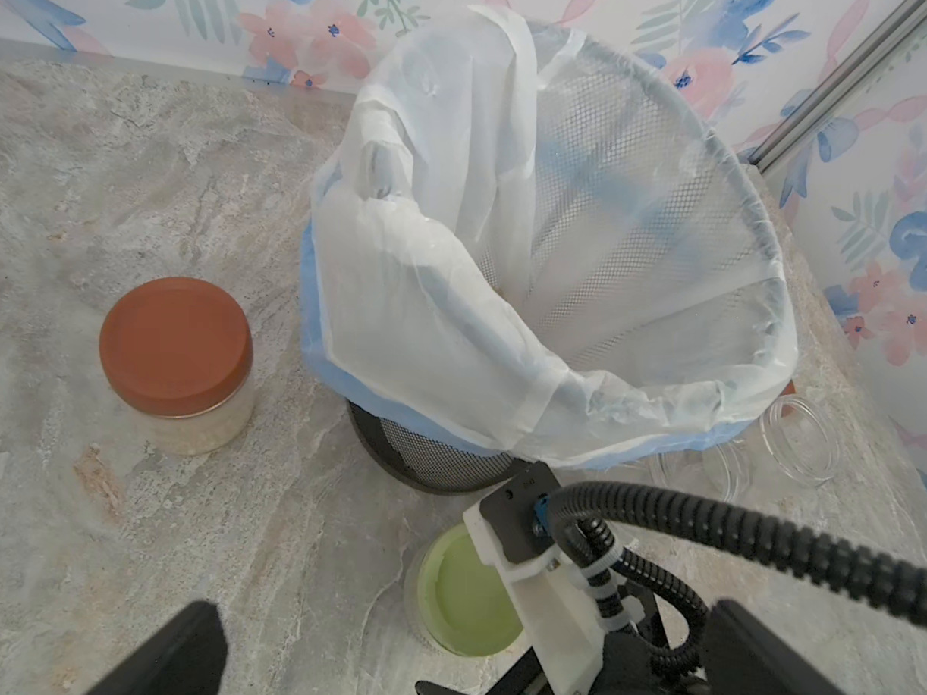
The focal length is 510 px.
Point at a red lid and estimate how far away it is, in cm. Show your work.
Position in the image: (175, 345)
Edges: (175, 277), (175, 415)
Span in pixels = 415 − 277 = 138 px
Real span ≈ 8.1 cm
Distance = focal length × real span / span in pixels = 510 × 8.1 / 138 = 29.9 cm
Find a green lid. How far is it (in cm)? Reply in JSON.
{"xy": [469, 617], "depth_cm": 33.7}
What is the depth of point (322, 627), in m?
0.367
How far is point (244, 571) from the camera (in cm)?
36.6
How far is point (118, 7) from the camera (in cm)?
51.3
